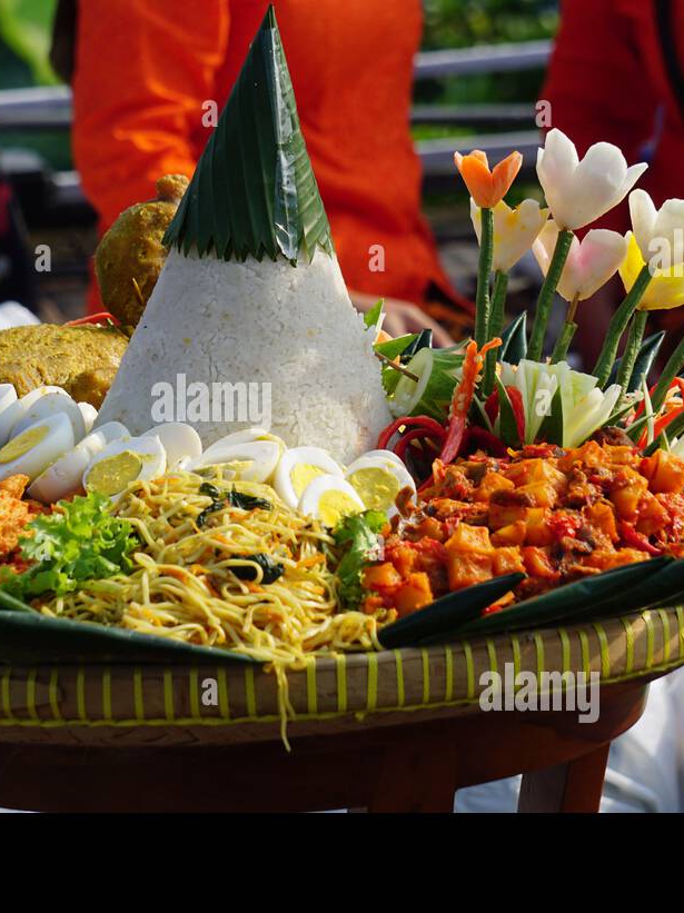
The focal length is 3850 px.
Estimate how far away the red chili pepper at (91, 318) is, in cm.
233.8
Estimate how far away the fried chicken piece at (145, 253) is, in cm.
229.1
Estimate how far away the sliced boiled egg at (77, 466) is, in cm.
210.8
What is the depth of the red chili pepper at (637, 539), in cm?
205.7
